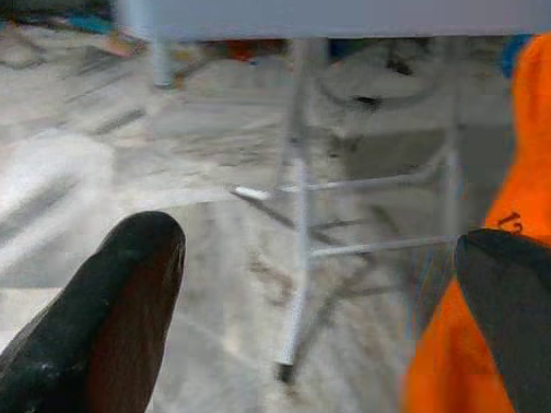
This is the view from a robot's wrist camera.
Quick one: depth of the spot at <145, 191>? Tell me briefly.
From the viewpoint of this photo, the spot at <145, 191> is 121.0 cm away.

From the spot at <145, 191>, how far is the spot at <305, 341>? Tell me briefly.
The distance separating the spot at <145, 191> and the spot at <305, 341> is roughly 61.2 cm.

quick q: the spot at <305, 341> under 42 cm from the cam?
No.

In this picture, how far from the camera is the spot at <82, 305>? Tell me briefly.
The distance between the lens and the spot at <82, 305> is 6.4 cm.

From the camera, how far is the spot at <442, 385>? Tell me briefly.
In this image, the depth of the spot at <442, 385> is roughly 38.2 cm.

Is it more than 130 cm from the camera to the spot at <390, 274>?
No.

